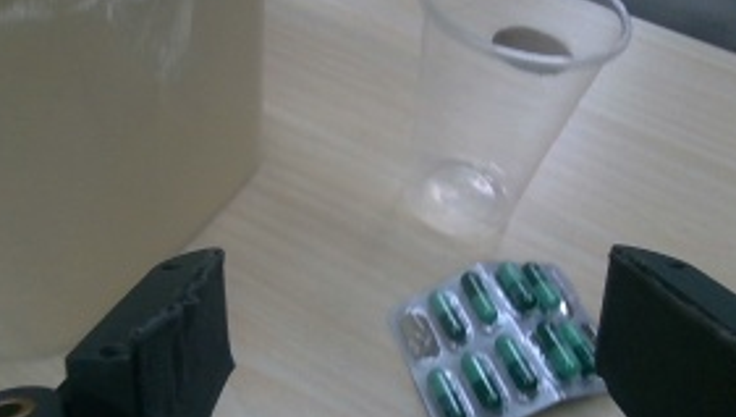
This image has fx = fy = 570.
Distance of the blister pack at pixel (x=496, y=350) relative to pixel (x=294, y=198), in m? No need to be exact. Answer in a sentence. From pixel (x=294, y=198) to the blister pack at pixel (x=496, y=350) it is 0.11 m.
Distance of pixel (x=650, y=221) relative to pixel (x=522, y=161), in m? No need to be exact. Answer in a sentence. From pixel (x=522, y=161) to pixel (x=650, y=221) it is 0.09 m.
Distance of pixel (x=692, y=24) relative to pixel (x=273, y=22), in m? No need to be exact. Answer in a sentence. From pixel (x=273, y=22) to pixel (x=692, y=24) it is 1.72 m.
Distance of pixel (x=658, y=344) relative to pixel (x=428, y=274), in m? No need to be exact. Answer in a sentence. From pixel (x=428, y=274) to pixel (x=658, y=344) it is 0.15 m.
